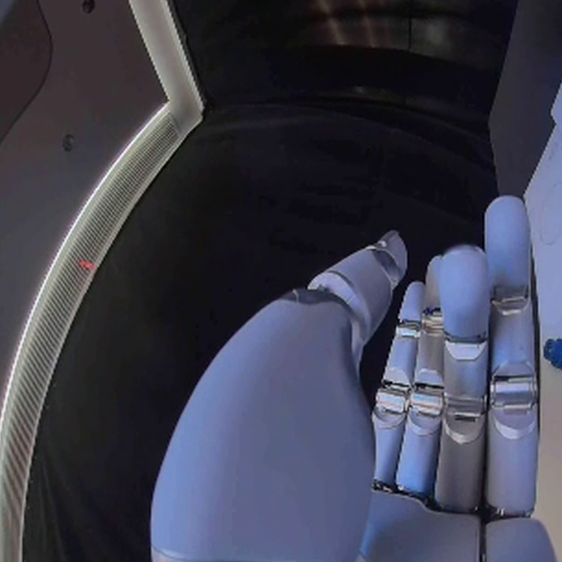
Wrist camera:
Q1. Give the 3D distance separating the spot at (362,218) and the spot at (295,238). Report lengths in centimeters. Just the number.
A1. 22.6

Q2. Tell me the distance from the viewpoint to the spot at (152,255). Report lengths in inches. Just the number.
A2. 40.8

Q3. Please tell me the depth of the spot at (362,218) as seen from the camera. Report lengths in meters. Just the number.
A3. 0.808

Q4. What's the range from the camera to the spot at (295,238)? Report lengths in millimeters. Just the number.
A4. 846

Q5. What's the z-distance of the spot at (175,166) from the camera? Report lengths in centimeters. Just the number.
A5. 130.3

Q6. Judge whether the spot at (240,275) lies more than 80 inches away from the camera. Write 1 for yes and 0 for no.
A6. 0

